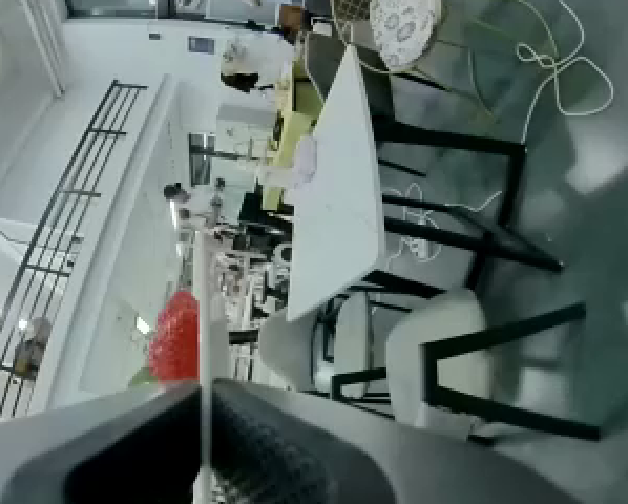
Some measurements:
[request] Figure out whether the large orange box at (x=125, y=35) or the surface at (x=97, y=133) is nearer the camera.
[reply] I don't see the large orange box anywhere in the frame.
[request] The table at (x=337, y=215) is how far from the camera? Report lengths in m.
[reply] 0.92 m, roughly.
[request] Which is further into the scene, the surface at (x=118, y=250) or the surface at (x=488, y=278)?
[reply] The surface at (x=118, y=250) lies farther out.
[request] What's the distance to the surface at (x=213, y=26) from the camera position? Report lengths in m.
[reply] Estimated at 4.52 m.
